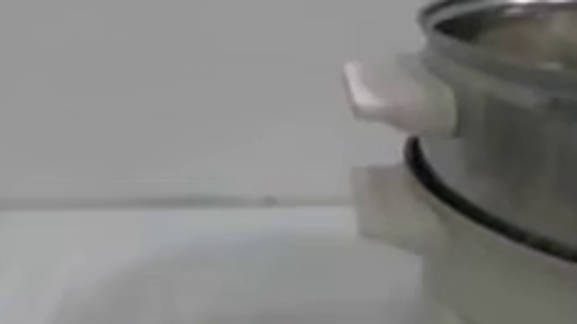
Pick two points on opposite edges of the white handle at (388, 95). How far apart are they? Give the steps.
Actual size ≈ 4.7 cm
Opposite edges: (347, 95), (453, 95)
Size in the image = 453 − 347 = 106 px
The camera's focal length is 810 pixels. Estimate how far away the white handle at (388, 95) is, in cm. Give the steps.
Distance from the camera = focal length × actual size / size in the image = 810 × 4.7 / 106 = 35.9 cm
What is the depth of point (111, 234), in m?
0.684
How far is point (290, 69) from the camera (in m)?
0.689
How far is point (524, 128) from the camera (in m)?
0.313
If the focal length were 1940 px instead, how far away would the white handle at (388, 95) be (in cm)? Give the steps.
Distance from the camera = focal length × actual size / size in the image = 1940 × 4.7 / 106 = 86.0 cm
